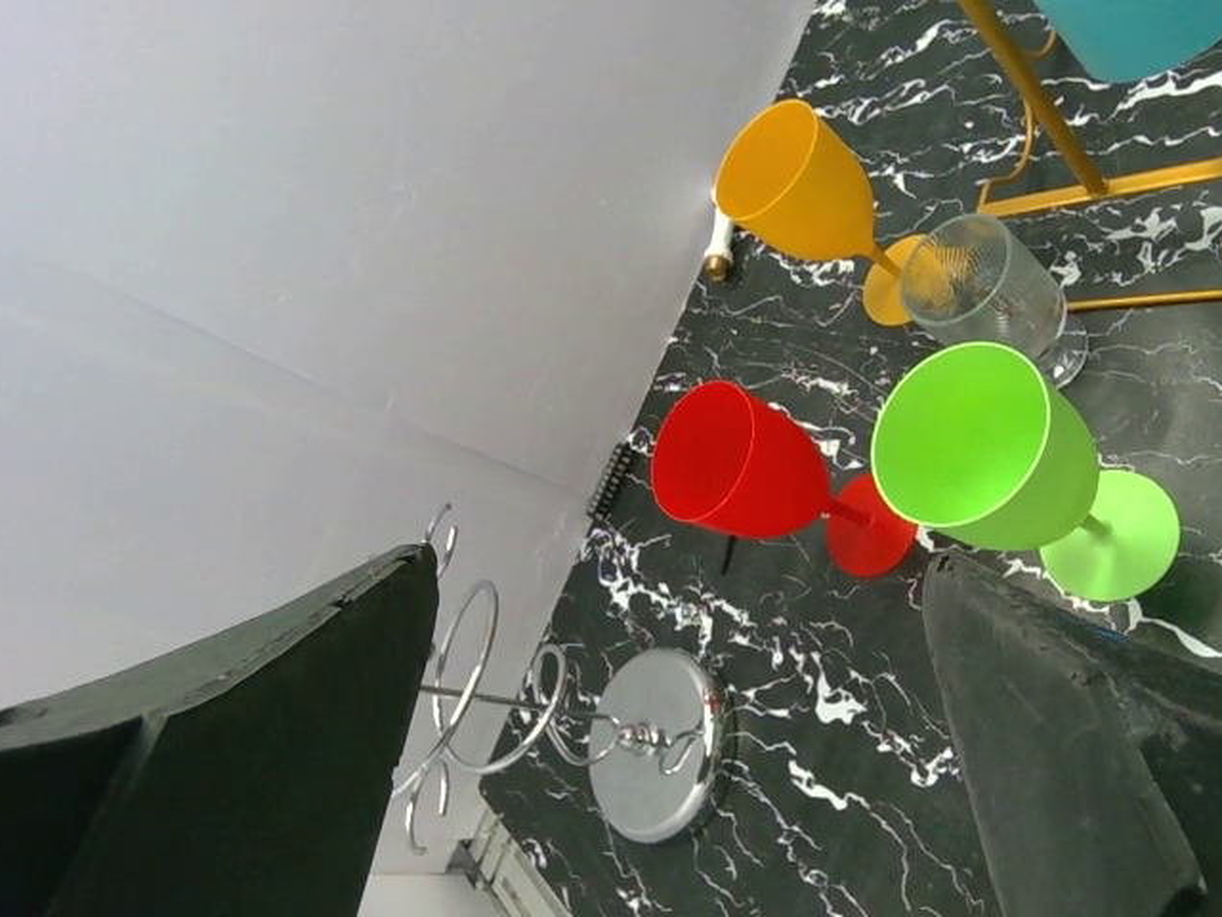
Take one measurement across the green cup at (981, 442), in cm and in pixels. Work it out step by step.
Actual size ≈ 9.8 cm
Edges: (887, 402), (1096, 492)
Size in the image = √((1096 - 887)² + (492 - 402)²) = 228 px
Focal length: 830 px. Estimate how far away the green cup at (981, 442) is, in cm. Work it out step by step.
Depth = focal length · actual size / size in the image = 830 · 9.8 / 228 = 35.7 cm
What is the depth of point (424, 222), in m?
0.668
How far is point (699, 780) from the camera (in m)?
0.589
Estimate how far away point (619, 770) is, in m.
0.648
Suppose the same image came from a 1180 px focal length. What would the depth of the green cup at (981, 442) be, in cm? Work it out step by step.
Depth = focal length · actual size / size in the image = 1180 · 9.8 / 228 = 50.7 cm
